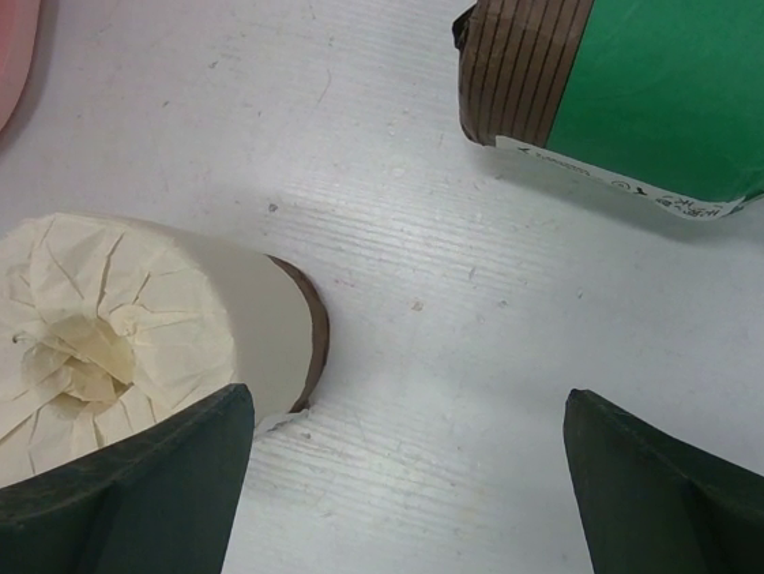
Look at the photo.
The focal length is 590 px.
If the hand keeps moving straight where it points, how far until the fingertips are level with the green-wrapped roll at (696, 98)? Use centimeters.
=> Approximately 10.5 cm.
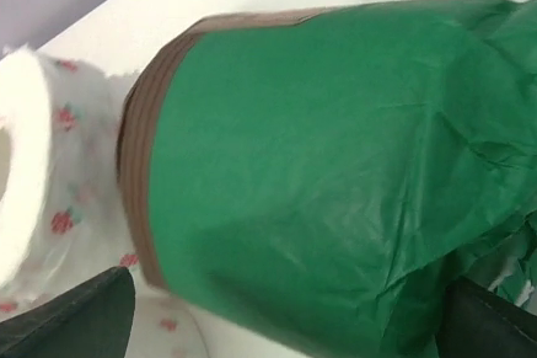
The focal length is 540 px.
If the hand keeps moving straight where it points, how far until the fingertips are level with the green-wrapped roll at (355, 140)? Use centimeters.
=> Approximately 0.7 cm.
